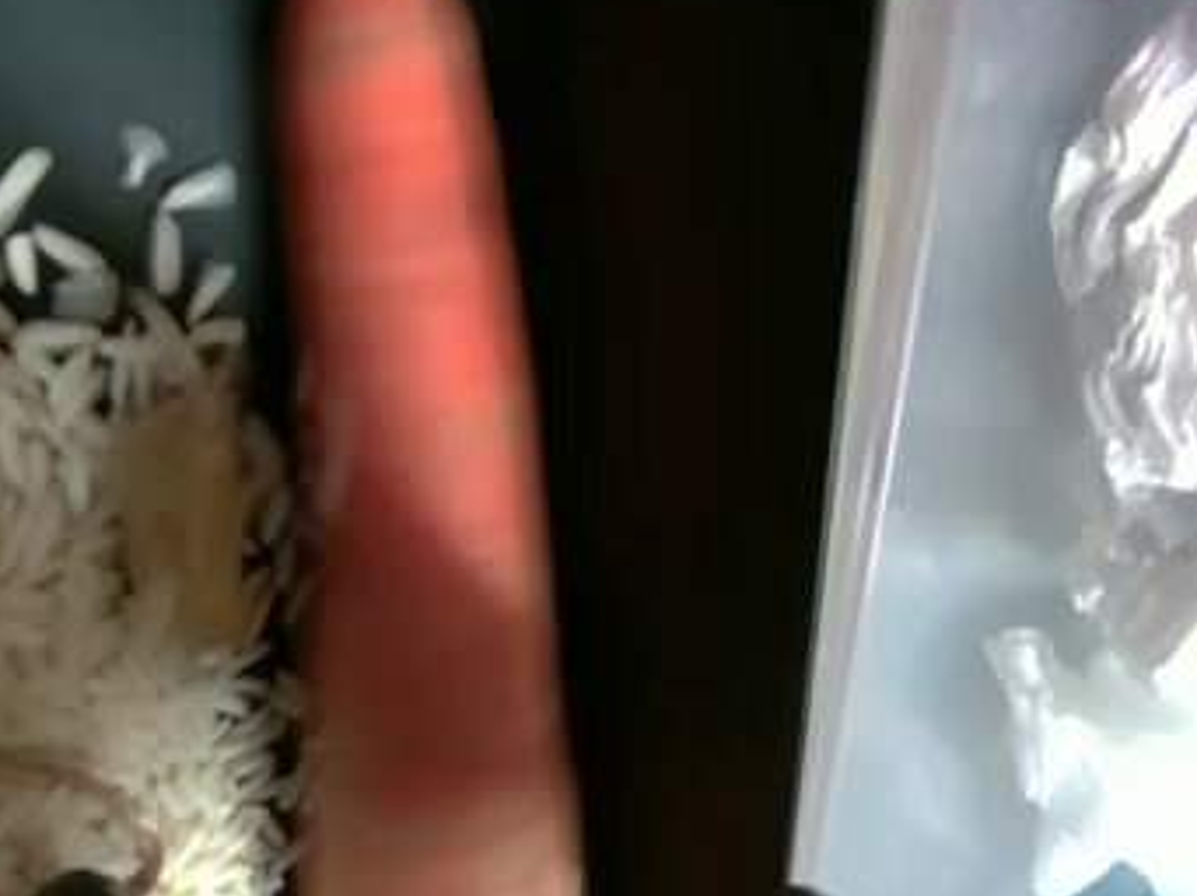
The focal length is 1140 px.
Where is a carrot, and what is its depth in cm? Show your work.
Pixel: (442, 869)
Opposite edges: (325, 525), (545, 519)
Size in pixels = √((545 − 325)² + (525 − 519)²) = 220 px
Actual size ≈ 2.2 cm
Distance from the camera = focal length × actual size / size in pixels = 1140 × 2.2 / 220 = 11.4 cm
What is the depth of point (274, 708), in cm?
12.2
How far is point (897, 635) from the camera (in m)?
0.189
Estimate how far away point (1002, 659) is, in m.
0.192
